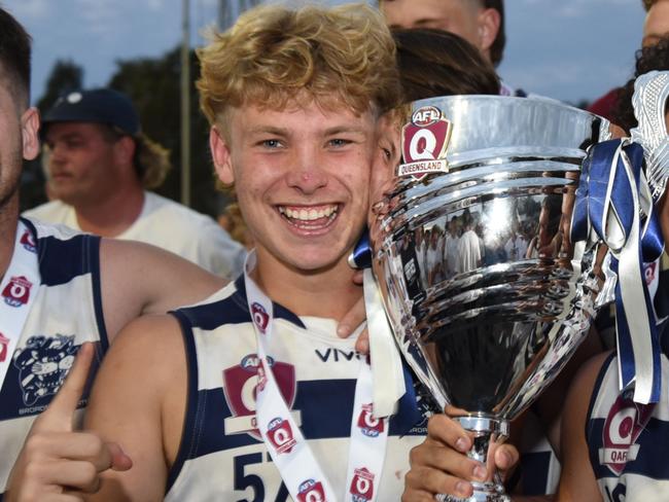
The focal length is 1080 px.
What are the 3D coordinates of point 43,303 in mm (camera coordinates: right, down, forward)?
(-671, 122, 2504)

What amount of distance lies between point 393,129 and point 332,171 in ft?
0.83

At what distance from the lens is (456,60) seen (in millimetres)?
2396

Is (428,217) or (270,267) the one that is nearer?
(428,217)

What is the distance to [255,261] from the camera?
2525mm

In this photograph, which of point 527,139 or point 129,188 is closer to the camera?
point 527,139

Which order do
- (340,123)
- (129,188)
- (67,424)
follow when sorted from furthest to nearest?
(129,188) → (340,123) → (67,424)

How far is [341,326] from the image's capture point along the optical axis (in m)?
2.34

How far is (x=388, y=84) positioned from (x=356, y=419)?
71 cm

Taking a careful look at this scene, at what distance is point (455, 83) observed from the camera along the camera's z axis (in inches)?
92.5

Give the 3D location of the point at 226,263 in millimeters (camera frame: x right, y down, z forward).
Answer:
(-548, 65, 5520)

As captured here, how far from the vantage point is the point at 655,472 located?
6.53 ft

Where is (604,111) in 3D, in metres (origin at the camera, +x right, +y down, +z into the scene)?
(0.93, -0.48, 3.74)

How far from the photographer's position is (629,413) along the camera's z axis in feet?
6.86

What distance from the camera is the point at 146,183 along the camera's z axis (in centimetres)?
634

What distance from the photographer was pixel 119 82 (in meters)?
29.2

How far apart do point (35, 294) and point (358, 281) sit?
752 millimetres

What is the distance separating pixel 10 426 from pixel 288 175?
814 millimetres

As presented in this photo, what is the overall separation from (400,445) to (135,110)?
4.73 m

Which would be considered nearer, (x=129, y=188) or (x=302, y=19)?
(x=302, y=19)

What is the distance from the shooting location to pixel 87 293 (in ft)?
8.38

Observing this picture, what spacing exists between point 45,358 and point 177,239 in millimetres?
3097

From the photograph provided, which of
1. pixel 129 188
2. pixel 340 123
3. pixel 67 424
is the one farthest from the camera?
pixel 129 188
